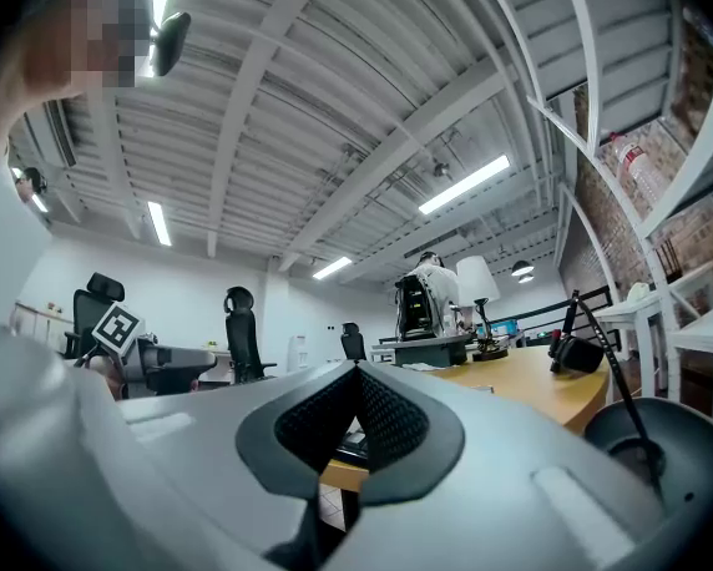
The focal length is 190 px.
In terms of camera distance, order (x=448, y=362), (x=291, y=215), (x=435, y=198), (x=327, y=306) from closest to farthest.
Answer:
(x=448, y=362) → (x=435, y=198) → (x=291, y=215) → (x=327, y=306)

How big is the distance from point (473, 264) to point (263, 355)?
4.349 metres

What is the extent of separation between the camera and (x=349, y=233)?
386.4 cm

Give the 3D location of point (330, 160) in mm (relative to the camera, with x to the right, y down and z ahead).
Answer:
(-344, -1635, 2162)

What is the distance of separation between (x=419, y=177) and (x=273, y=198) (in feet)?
7.643

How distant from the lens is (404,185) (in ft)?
8.591

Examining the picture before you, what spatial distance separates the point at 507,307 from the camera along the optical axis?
4.116 m

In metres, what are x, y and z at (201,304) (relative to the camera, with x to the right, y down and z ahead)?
(-3.357, 0.462, 3.443)

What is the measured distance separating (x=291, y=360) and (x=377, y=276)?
329.1cm

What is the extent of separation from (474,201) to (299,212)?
3.148m

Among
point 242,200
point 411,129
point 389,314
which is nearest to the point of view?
point 411,129

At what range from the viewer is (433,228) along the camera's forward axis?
3530 millimetres

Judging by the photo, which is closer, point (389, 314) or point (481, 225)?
point (481, 225)

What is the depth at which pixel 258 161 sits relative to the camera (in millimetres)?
2061

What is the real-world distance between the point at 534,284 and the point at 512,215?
6.592ft

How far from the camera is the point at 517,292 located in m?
3.952

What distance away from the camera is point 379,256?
462.5cm

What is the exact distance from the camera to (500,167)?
1.518 m

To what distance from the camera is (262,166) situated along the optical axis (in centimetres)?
214.5

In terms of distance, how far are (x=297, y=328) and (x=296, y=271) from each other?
1512 millimetres

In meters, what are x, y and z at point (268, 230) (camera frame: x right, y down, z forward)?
(-1.793, -1.110, 3.542)

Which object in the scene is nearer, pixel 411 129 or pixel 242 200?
pixel 411 129

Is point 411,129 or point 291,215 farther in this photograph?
point 291,215
